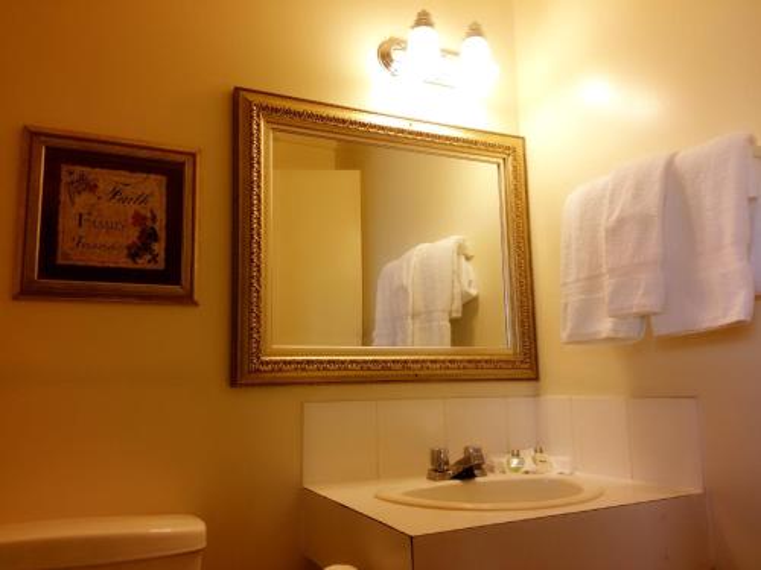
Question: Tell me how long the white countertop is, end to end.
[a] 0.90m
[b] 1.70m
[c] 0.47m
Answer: [a] 0.90m

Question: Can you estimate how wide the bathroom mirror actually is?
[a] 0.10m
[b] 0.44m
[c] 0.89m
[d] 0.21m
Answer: [c] 0.89m

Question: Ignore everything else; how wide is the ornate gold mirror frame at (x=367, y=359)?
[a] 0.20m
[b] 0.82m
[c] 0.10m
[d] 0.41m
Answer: [b] 0.82m

